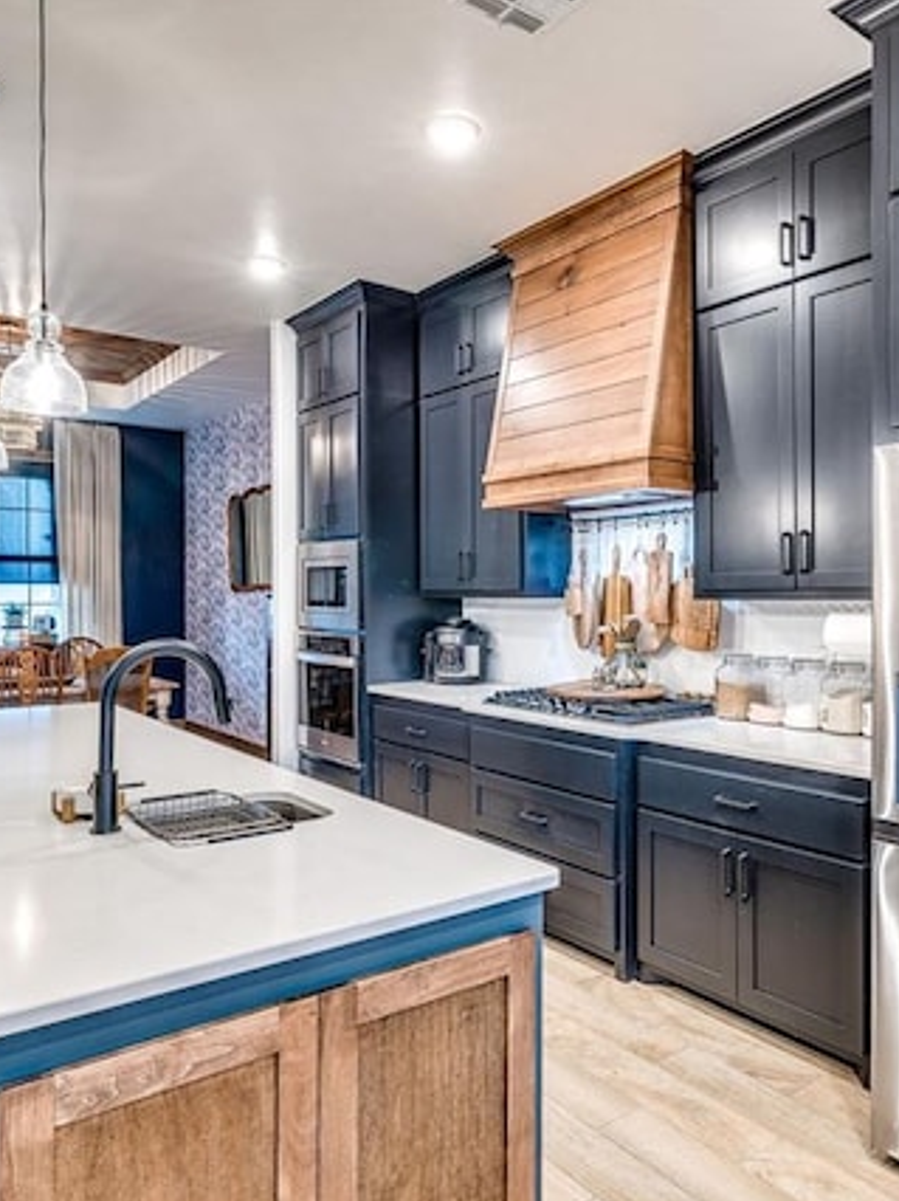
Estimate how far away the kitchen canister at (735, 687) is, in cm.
350.4
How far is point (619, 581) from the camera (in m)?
3.943
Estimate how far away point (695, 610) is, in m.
3.648
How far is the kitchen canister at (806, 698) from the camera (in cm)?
331.1
